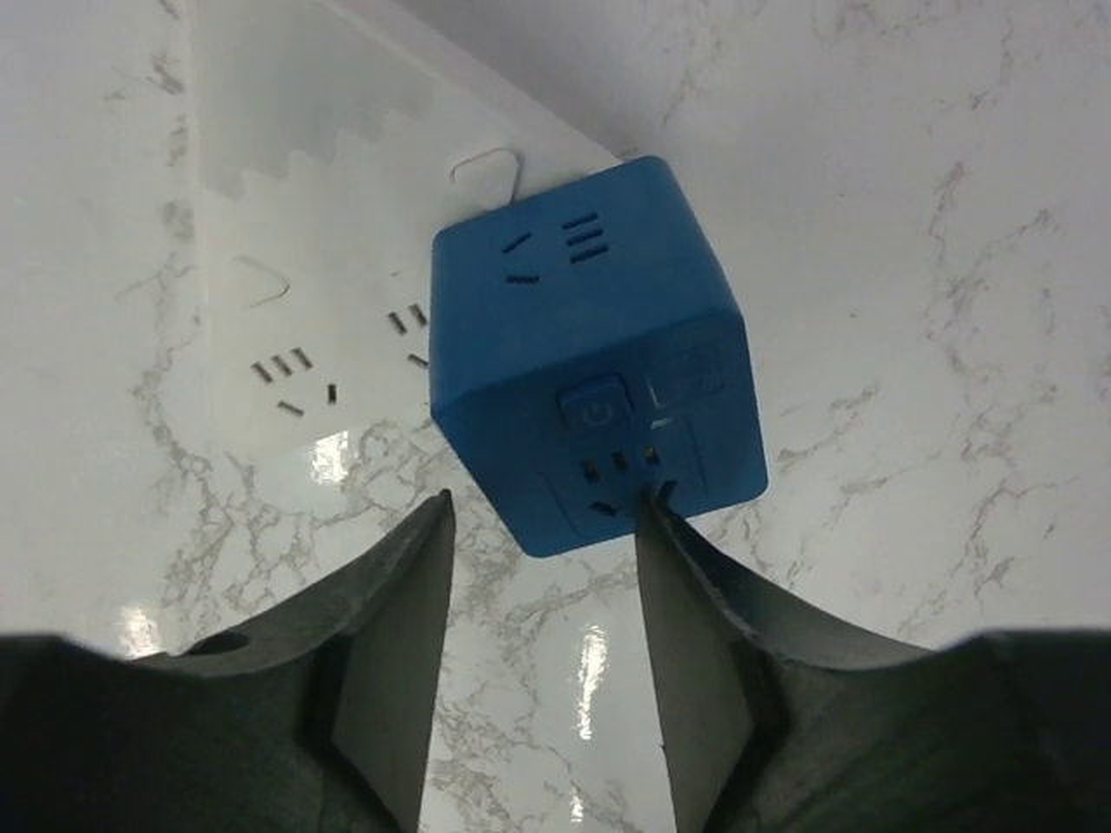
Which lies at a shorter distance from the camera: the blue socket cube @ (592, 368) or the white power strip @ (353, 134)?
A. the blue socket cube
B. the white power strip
A. the blue socket cube
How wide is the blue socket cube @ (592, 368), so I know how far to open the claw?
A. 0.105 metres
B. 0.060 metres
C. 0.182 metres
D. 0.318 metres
B. 0.060 metres
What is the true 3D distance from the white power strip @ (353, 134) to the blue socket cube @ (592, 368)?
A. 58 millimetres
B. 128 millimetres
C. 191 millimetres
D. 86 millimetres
D. 86 millimetres
